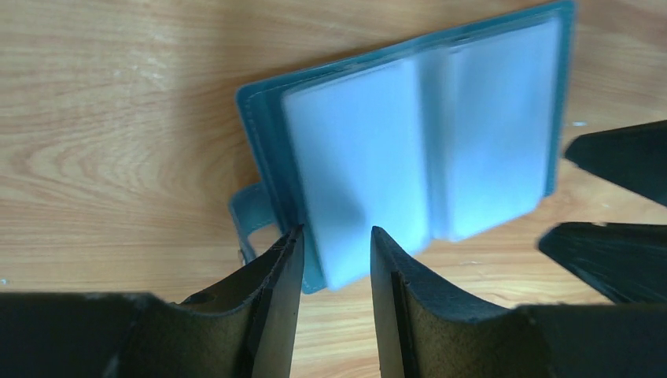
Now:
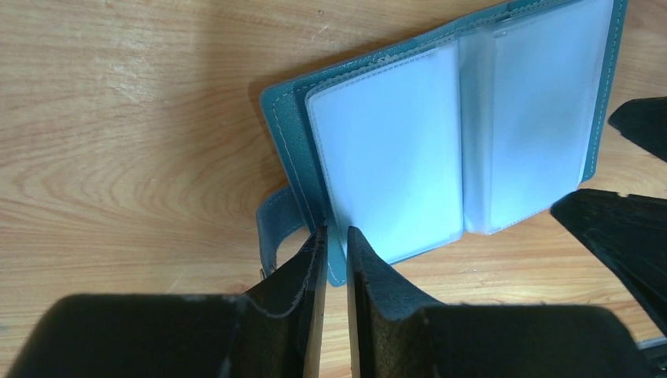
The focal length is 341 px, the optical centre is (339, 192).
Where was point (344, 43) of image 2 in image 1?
[348, 41]
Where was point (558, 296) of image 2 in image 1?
[557, 293]
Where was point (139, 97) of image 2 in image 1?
[167, 85]
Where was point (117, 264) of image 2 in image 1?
[139, 244]
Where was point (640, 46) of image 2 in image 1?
[616, 48]
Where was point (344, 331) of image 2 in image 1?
[349, 321]
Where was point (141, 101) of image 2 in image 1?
[168, 90]
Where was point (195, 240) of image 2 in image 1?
[211, 223]
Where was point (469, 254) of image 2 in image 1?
[468, 246]
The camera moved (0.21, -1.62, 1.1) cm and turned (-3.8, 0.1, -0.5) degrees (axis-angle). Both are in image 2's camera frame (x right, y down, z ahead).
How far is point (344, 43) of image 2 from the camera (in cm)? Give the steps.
In image 1: (348, 41)
Lens distortion: small
Without the rotation = (348, 41) rotated by (3.8, -0.1, 0.5) degrees = (349, 13)
Disparity in y = 13 - 43 = -30 px
Pixels from centre = 13 - 192 = -179 px
Depth = (focal length * move down - pixels from centre * move ahead) / disparity = (341 * (-1.62) - (-179) * 1.1) / (-30) = (-552.42 - (-196.9)) / (-30) = -355.52 / (-30) = 11.9 cm
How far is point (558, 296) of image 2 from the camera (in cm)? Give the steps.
In image 1: (557, 293)
Lens distortion: small
Without the rotation = (557, 293) rotated by (3.8, -0.1, 0.5) degrees = (552, 271)
Disparity in y = 271 - 296 = -25 px
Pixels from centre = 271 - 192 = 79 px
Depth = (focal length * move down - pixels from centre * move ahead) / disparity = (341 * (-1.62) - 79 * 1.1) / (-25) = (-552.42 - 86.9) / (-25) = -639.32 / (-25) = 25.6 cm
